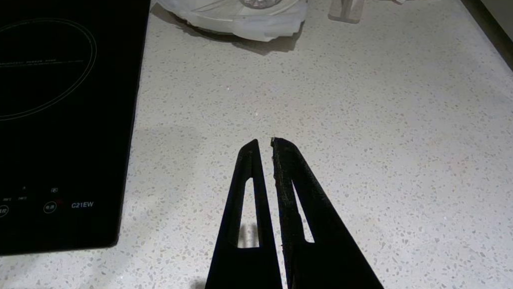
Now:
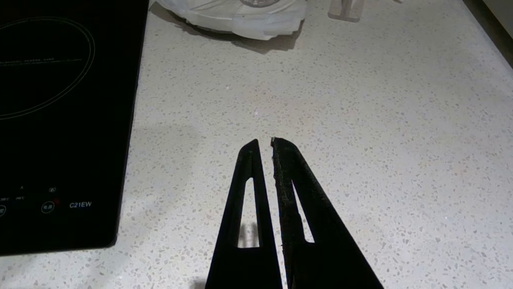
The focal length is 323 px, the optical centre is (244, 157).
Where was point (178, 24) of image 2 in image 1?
[179, 26]
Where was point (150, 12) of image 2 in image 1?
[151, 14]
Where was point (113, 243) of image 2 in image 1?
[115, 243]
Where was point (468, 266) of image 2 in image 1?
[467, 266]
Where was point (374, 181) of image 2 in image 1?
[373, 181]
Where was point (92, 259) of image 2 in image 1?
[94, 258]
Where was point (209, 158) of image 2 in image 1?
[210, 158]
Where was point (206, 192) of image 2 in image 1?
[207, 192]
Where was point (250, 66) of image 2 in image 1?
[251, 68]
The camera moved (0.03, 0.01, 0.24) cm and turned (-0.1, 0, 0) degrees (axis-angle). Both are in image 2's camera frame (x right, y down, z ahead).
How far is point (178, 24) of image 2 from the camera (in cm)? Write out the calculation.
Same point in image 1: (179, 26)
Lens distortion: small
With the camera's turn undone = (179, 26) rotated by (0.1, 0, 0) degrees = (179, 25)
Shift in x = 179 - 178 = 1 px, too small to triangulate
Estimated depth ≈ 44.8 cm
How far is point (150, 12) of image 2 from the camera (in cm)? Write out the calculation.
Same point in image 1: (151, 14)
Lens distortion: small
With the camera's turn undone = (151, 14) rotated by (0.1, 0, 0) degrees = (151, 13)
Shift in x = 151 - 150 = 1 px, too small to triangulate
Estimated depth ≈ 46.4 cm
